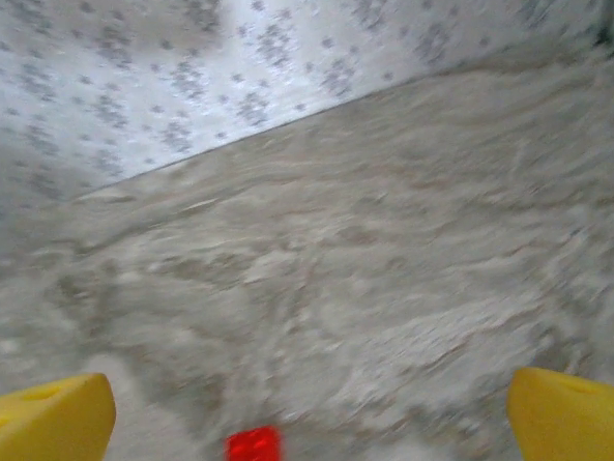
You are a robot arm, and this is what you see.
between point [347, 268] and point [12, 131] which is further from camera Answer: point [12, 131]
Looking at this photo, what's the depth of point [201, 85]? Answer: roughly 19.7 inches
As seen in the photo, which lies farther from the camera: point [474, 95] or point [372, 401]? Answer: point [474, 95]
